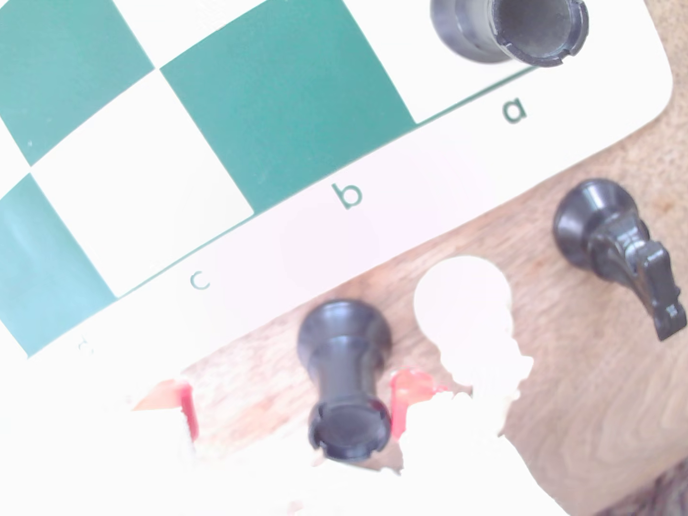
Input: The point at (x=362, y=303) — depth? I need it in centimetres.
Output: 12.2 centimetres.
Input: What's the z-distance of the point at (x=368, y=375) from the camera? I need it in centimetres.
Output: 10.6 centimetres.
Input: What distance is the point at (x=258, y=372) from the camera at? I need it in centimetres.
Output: 13.1 centimetres.
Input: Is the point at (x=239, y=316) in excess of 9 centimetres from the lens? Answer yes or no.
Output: Yes.
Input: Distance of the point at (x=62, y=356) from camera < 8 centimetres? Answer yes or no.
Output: No.
